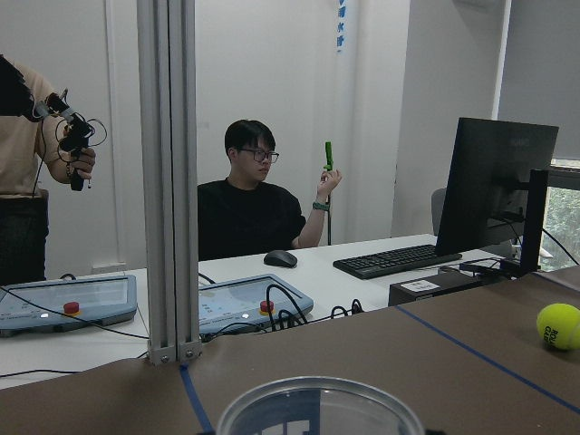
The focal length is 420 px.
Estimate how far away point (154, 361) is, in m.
0.546
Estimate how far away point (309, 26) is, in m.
2.625
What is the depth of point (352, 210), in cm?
267.5
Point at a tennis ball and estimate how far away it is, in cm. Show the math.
Position in the image: (558, 319)
Edges: (558, 304), (558, 348)
Span in the image = 348 − 304 = 44 px
Actual span ≈ 6.5 cm
Distance = focal length × actual span ÷ span in the image = 420 × 6.5 ÷ 44 = 62.0 cm
